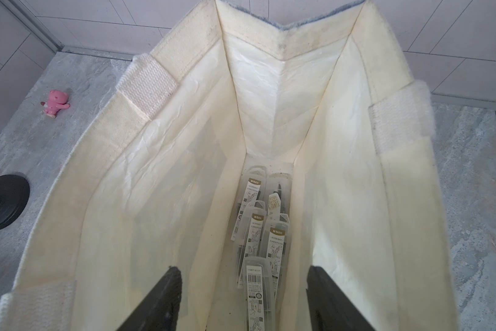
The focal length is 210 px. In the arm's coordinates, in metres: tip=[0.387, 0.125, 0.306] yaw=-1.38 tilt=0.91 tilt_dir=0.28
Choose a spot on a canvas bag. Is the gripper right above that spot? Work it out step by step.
Canvas bag: pixel (306, 95)
Going straight down, the gripper lands at: (263, 268)
Gap right in the picture ≈ 0.059 m
Gap up in the picture ≈ 0.168 m
Picture right, in the arm's axes = (cos(yaw), sin(yaw)) = (cos(-1.38), sin(-1.38)) = (0.190, -0.982)
Picture up, in the arm's axes = (-sin(yaw), cos(yaw)) = (0.982, 0.190)
Move = gap right × picture right + gap up × picture up = 0.059 × (0.190, -0.982) + 0.168 × (0.982, 0.190) = (0.176, -0.026) m
New position = tip + move = (0.387, 0.125) + (0.176, -0.026) = (0.563, 0.099) m
Distance to move = √(0.176² + (-0.026)²) = 0.178 m
Lined up (within 0.02 m)? 0.178 ≥ 0.02, so no
